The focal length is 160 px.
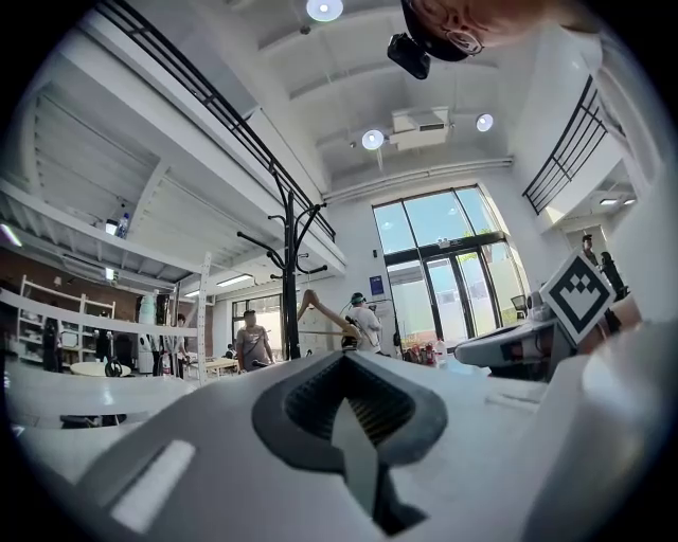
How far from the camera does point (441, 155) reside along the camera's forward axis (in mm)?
3628

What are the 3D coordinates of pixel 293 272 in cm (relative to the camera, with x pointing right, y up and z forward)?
(-16.3, -0.9, 55.1)

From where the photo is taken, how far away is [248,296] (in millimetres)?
4620

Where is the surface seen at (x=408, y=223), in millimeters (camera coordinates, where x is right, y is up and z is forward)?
(1847, 1259, 4053)

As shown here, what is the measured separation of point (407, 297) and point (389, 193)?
114.70 inches

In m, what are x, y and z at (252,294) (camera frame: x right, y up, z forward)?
(-2.733, -0.772, 4.601)

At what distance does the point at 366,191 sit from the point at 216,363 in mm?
5432

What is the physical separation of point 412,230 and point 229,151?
4.125m

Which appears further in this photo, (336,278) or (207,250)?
(336,278)

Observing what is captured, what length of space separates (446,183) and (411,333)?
13.811 feet

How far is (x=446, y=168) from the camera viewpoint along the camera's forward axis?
350.1cm

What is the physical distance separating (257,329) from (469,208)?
5833mm

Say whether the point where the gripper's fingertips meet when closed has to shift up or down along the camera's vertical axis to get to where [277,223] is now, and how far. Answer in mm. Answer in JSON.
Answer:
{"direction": "up", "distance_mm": 603}

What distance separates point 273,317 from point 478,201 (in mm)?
6950

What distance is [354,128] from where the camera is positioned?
328.9cm

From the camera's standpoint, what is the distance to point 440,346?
2793 millimetres

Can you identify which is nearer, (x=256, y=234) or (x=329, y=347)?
(x=256, y=234)

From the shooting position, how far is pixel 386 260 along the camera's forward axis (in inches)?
156.79

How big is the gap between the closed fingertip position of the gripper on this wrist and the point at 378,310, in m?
3.685

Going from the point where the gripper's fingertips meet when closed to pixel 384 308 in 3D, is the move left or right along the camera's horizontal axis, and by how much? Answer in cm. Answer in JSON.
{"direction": "right", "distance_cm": 100.1}

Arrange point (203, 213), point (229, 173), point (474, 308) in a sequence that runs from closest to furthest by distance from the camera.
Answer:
point (229, 173), point (203, 213), point (474, 308)

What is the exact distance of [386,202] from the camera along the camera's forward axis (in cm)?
441.3

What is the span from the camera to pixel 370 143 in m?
3.063

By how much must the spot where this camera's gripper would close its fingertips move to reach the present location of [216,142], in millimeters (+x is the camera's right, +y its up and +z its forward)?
(-1066, 1152, 831)

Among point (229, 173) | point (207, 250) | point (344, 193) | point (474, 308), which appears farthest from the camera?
point (344, 193)

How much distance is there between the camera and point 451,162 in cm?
347.6

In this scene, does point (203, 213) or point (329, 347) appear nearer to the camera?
point (203, 213)
